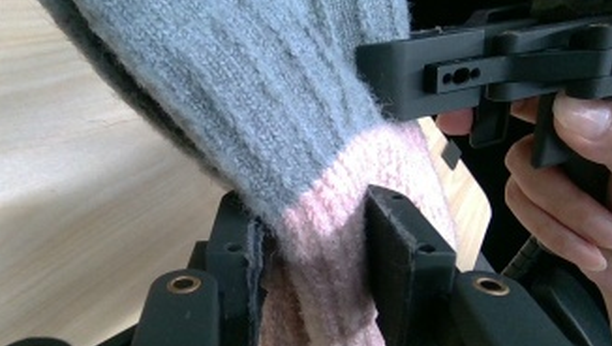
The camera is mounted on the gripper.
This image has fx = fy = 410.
Assess if the spot at 244,8 is at a larger distance from the camera than the spot at 571,31. (yes/no)
No.
I'd like the distance from the camera to the spot at 57,168.
179 millimeters.
Depth estimate for the spot at 391,343, please.
82 millimeters.
i need the depth for the spot at 385,147
120 millimeters.
Does the camera see the spot at 267,247 from a shorter distance than the spot at 173,200? (yes/no)
Yes.
